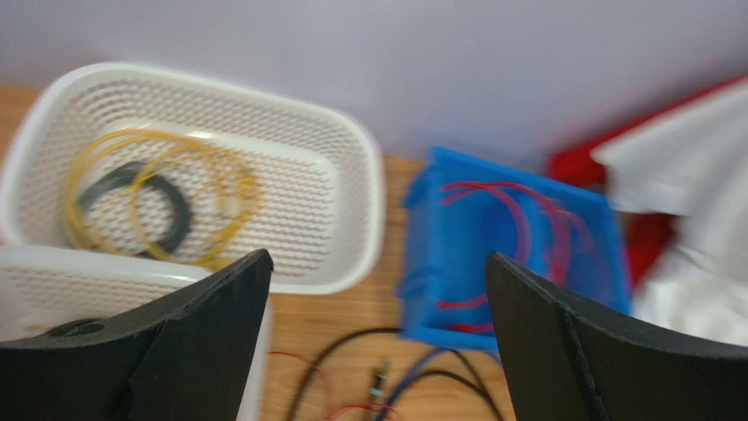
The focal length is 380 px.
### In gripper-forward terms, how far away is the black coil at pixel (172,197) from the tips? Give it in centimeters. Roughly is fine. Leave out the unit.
22

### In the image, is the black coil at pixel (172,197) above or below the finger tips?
above

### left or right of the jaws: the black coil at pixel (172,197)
left

